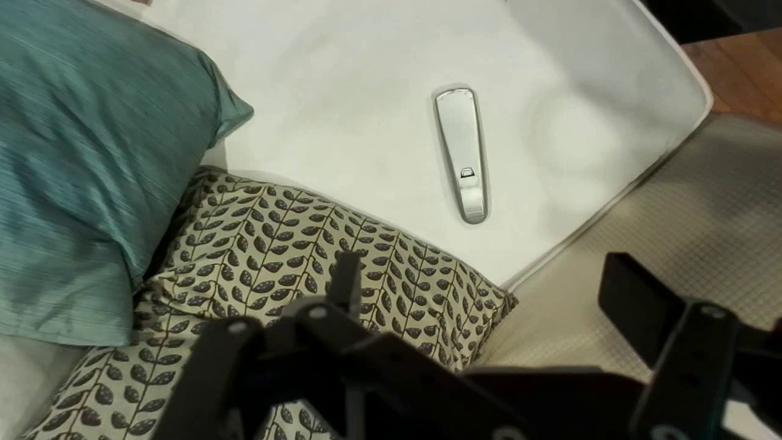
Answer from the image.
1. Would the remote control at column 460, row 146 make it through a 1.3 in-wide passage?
no
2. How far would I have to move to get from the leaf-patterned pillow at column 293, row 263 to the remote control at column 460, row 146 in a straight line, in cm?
24.0 cm or so.
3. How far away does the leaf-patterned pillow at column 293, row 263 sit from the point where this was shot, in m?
0.493 m.
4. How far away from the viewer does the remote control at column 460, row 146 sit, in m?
0.541 m from the camera.
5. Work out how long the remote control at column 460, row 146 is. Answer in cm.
I'd put the remote control at column 460, row 146 at 16.7 cm.
